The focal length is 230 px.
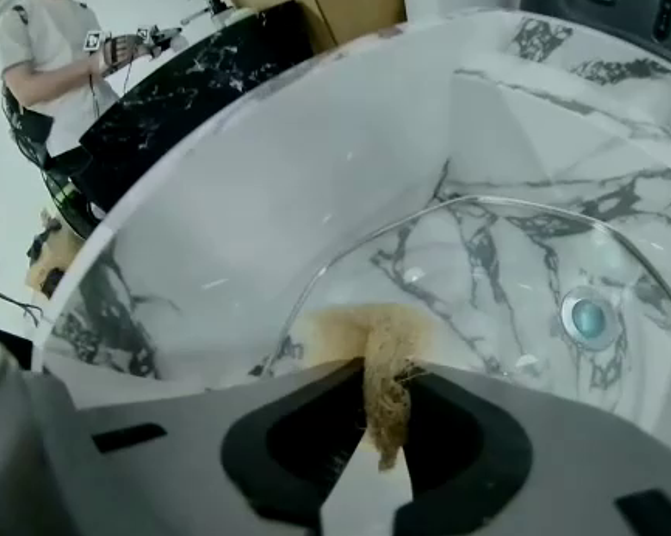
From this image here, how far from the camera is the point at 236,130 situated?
0.302 feet

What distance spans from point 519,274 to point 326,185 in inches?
7.24

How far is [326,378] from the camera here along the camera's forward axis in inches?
3.54

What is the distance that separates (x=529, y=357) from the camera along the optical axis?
0.142m

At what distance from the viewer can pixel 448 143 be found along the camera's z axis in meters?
0.189

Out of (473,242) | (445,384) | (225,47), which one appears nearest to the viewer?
(445,384)

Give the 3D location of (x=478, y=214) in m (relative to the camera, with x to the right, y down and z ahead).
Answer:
(0.148, -0.055, 0.211)

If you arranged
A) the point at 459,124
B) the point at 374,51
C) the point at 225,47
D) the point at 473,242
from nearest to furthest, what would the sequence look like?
the point at 374,51, the point at 459,124, the point at 473,242, the point at 225,47

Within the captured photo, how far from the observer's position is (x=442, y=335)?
0.576ft

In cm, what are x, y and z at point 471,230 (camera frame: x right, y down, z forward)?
(13.6, -3.7, 20.6)

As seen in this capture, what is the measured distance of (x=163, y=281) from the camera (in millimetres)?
114

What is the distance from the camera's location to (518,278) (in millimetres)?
170

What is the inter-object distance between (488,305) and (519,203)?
3.96 inches

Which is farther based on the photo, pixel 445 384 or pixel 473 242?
pixel 473 242

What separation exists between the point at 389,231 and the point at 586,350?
21.5 centimetres

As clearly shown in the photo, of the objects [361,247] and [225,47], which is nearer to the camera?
[361,247]

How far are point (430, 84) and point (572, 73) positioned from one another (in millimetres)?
134

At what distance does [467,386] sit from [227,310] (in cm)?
14.5

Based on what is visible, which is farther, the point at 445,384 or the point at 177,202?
the point at 177,202

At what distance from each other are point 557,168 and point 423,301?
154 mm

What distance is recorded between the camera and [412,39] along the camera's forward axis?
98mm

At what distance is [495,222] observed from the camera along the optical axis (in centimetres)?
20.1

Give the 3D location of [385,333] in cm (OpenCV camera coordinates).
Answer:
(2.2, 3.0, 10.4)
